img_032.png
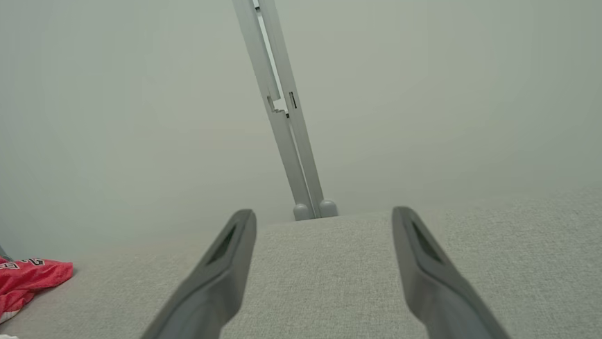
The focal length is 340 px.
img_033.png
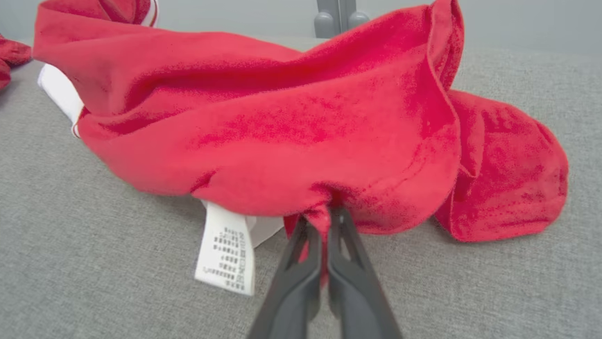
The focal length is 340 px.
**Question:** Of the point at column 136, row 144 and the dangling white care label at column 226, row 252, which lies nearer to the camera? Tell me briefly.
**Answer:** The dangling white care label at column 226, row 252.

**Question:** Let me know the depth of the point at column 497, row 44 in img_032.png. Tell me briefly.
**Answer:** About 0.631 m from the camera.

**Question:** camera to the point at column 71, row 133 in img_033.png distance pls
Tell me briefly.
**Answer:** Close to 0.296 m.

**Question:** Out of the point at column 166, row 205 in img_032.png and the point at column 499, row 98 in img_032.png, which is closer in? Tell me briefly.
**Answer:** That's the point at column 499, row 98 in img_032.png.

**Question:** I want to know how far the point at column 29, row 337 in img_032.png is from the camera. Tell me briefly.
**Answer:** The camera is 0.386 m from the point at column 29, row 337 in img_032.png.

